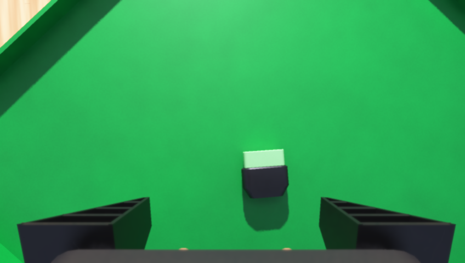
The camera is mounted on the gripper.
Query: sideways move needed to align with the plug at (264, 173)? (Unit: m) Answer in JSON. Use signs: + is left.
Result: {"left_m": -0.017}
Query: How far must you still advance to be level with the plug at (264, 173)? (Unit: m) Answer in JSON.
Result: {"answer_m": 0.028}
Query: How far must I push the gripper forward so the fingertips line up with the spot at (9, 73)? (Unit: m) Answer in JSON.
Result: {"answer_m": 0.042}
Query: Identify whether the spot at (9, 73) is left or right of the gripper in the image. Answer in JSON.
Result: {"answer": "left"}
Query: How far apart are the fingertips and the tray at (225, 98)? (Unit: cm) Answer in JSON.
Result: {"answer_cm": 7.0}
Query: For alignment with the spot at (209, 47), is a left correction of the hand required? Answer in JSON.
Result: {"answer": true}
